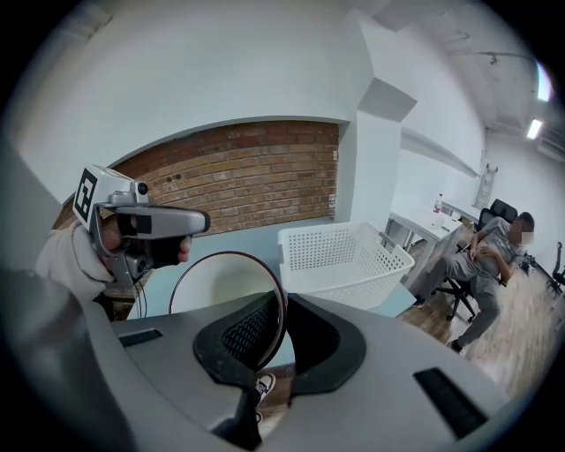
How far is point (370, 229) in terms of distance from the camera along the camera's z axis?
1.499 ft

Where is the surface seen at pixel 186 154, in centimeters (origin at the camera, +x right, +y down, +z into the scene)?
(-58.5, -45.2, 63.9)

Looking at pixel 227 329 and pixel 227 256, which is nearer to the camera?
pixel 227 329

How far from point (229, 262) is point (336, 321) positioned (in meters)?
0.101

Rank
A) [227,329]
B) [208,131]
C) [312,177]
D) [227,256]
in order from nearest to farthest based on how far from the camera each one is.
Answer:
1. [227,329]
2. [227,256]
3. [208,131]
4. [312,177]

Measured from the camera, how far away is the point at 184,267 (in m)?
0.625

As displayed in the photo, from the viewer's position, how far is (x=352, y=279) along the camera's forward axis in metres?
0.488

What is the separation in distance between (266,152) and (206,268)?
0.810m

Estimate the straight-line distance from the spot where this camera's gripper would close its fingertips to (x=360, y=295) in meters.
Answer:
0.300

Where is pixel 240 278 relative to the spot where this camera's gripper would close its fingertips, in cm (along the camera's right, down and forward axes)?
(-3.5, -0.4, 1.6)

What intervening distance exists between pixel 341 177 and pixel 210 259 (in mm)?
985

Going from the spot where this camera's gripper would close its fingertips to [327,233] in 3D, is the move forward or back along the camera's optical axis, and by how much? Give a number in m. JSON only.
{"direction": "forward", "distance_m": 0.375}

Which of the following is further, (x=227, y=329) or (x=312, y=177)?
(x=312, y=177)

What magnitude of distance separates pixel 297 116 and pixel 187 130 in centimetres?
57.3

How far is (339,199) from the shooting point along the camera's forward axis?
95.4 cm

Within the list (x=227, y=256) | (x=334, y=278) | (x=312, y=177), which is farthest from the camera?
(x=312, y=177)

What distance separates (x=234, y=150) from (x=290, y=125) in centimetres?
37.7

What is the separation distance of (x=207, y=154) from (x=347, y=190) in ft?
3.025

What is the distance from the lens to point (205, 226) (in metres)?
0.136

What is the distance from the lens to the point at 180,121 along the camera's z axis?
1.476 feet

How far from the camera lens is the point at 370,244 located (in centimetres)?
45.8

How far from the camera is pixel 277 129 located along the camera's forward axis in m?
0.696

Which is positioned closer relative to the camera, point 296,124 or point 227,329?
point 227,329

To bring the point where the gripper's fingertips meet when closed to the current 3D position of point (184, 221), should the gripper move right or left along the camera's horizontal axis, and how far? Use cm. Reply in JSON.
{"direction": "left", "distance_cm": 9.7}

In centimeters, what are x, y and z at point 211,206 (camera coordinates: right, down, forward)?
(-48.4, -15.2, 82.4)

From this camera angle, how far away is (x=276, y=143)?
0.736 metres

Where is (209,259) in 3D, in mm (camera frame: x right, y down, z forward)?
(-73, 31, 120)
